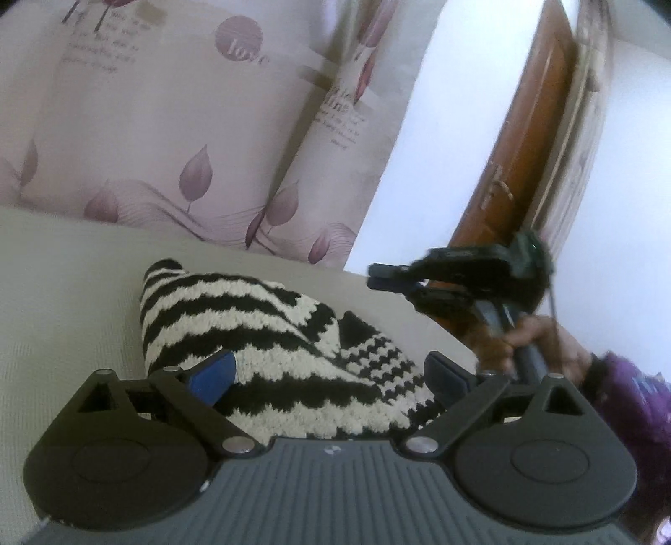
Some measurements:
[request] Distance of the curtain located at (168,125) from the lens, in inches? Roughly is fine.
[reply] 14 inches
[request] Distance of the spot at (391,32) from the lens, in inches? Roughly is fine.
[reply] 18 inches
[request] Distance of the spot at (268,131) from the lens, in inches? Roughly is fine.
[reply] 19 inches
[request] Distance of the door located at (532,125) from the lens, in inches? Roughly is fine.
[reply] 37 inches
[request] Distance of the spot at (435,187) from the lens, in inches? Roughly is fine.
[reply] 31 inches
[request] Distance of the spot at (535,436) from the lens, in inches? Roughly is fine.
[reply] 2 inches
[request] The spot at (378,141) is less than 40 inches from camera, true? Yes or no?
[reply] yes
